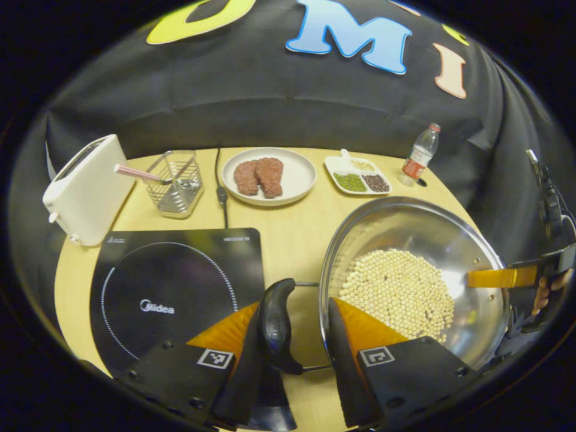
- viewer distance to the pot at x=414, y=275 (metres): 0.20
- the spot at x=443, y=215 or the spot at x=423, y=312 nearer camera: spot at x=423, y=312
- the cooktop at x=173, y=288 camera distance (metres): 0.20
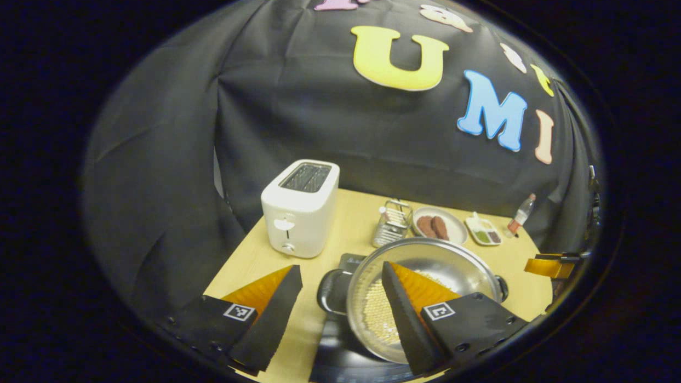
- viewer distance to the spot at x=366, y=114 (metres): 0.51
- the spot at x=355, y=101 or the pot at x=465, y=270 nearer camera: pot at x=465, y=270
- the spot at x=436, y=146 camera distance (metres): 0.53
